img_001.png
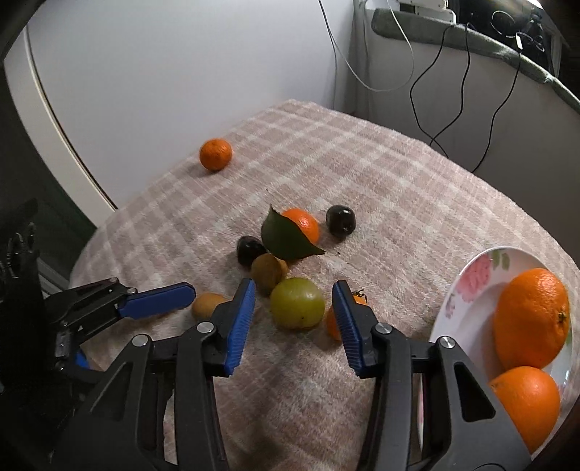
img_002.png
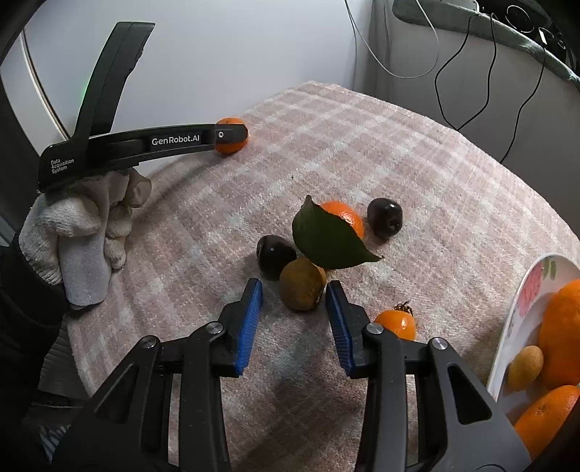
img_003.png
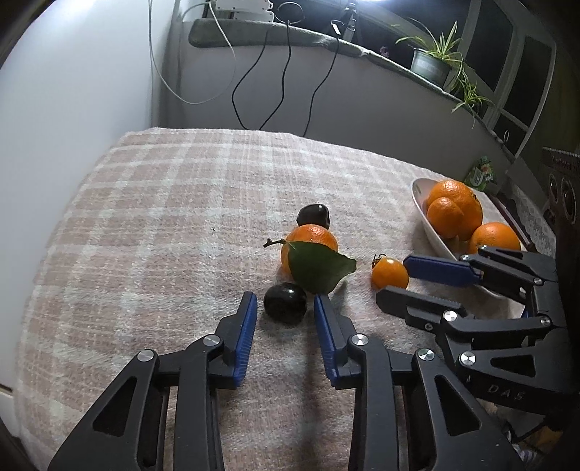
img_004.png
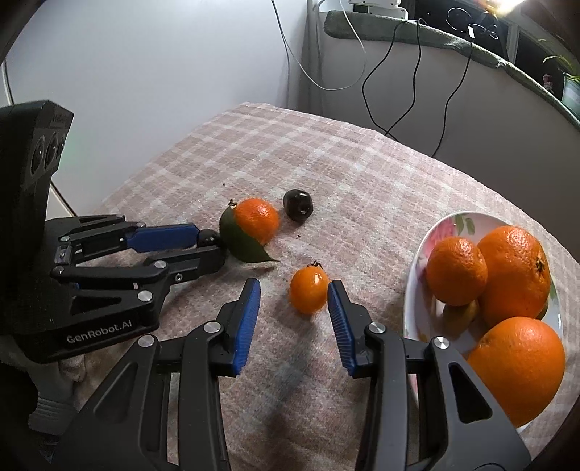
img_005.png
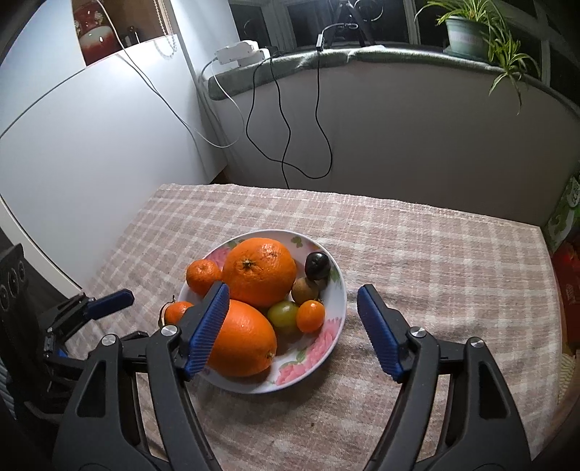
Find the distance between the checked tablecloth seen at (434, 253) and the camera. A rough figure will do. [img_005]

9 inches

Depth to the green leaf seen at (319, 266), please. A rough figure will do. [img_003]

5 inches

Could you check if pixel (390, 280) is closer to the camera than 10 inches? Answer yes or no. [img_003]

Yes

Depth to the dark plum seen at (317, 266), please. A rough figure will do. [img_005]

8 inches

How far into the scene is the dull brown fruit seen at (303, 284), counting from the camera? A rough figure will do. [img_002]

4 inches

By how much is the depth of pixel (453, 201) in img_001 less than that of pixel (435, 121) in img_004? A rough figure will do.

8 inches

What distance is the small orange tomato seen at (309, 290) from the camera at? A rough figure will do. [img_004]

5 inches

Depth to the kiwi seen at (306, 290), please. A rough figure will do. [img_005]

8 inches

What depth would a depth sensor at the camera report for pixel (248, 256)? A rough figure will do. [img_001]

6 inches

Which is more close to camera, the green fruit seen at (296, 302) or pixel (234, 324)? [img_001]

Pixel (234, 324)

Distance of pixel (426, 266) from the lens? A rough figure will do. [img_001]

6 inches

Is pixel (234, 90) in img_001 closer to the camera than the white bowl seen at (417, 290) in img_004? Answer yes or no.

No

